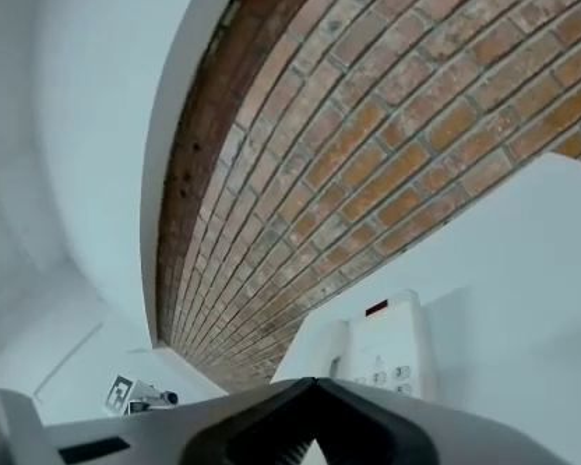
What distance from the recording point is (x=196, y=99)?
1.681 ft

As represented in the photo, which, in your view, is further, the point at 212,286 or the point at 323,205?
the point at 212,286

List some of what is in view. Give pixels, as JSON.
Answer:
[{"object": "telephone", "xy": [381, 334]}]

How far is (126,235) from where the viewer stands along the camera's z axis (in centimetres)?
76.2

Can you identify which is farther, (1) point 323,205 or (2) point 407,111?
(1) point 323,205

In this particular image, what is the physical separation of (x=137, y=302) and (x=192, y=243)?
2.518 ft

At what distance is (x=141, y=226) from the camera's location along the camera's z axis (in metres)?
0.709

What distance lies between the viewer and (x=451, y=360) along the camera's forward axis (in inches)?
6.27

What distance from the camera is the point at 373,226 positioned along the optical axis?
46.1 cm

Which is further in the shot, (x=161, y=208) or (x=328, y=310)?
(x=161, y=208)

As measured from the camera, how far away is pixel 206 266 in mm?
844

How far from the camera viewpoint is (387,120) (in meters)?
0.356

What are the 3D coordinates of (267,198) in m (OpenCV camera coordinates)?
(-0.061, -0.088, 0.561)

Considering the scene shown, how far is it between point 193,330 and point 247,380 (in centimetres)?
60.6

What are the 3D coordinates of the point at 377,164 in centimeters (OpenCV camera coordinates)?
(17.2, -14.3, 39.9)

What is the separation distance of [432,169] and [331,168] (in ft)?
0.676

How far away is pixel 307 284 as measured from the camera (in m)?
0.639

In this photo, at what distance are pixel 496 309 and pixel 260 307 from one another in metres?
0.785
